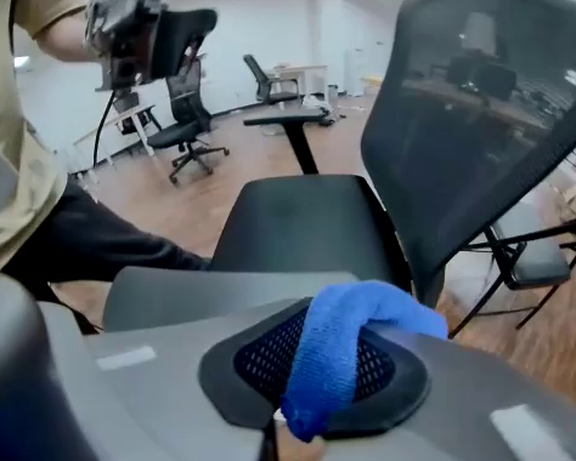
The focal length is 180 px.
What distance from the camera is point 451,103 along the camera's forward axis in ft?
0.478

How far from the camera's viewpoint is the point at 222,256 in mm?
463

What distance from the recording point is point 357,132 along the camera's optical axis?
6.136 feet

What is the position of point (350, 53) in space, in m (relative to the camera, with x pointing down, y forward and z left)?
(-3.818, 2.740, -1.209)

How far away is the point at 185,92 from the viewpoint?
4.538ft

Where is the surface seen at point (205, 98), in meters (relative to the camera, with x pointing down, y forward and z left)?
(-2.472, 2.952, 1.688)

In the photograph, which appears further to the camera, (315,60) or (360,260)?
(315,60)

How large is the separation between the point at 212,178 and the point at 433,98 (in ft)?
5.533

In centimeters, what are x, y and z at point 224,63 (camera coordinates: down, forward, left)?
(-300.1, 256.5, 131.9)

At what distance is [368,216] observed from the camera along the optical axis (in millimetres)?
450

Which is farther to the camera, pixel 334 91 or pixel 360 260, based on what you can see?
pixel 334 91

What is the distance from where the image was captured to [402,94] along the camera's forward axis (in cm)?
25.1

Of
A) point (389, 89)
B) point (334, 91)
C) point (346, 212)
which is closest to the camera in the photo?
point (389, 89)

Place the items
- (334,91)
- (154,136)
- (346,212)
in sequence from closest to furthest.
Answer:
(346,212) → (154,136) → (334,91)

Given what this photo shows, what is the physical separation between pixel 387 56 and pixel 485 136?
18.450 feet

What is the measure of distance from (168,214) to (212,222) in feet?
1.509

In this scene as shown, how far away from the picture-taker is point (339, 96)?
134.36 inches

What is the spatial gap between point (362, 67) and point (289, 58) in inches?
65.60

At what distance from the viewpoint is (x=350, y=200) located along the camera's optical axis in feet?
1.629

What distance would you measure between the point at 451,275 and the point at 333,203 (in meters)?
0.753

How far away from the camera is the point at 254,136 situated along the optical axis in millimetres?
2138

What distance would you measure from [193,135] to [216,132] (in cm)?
126.8
